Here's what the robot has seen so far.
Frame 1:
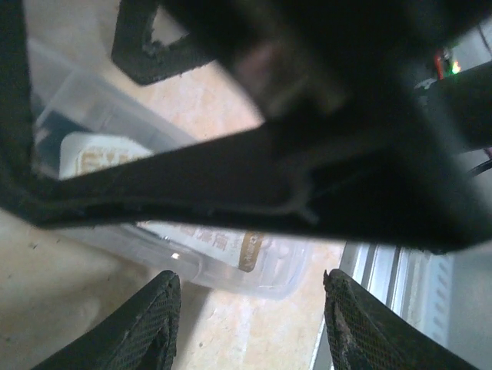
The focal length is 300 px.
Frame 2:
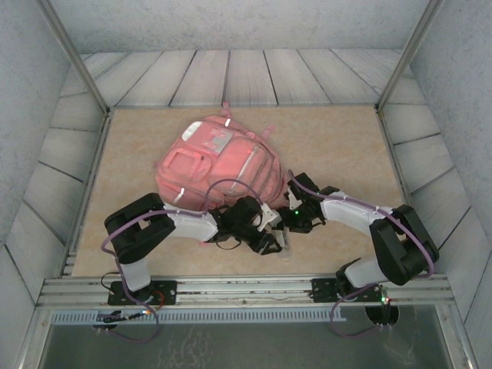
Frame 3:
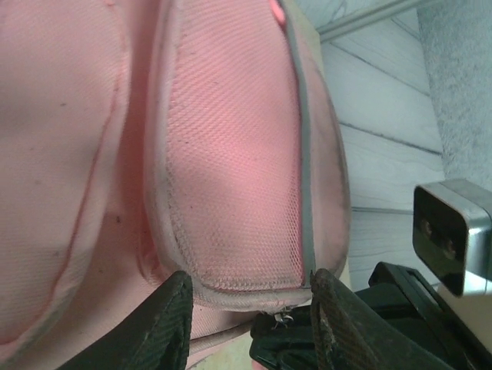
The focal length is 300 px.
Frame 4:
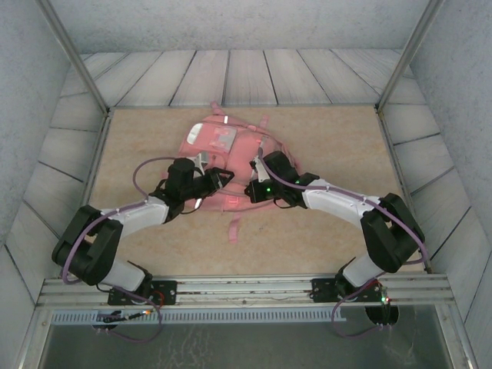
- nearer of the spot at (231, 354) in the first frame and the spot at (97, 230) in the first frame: the spot at (97, 230) in the first frame
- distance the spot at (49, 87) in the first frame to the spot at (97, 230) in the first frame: 2in
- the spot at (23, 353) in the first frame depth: 3in
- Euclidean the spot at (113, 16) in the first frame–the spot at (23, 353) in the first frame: 4in
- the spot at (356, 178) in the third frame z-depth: 28in
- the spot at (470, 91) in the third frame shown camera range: 24in
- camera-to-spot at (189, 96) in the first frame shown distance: 5in
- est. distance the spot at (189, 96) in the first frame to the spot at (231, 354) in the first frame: 4in
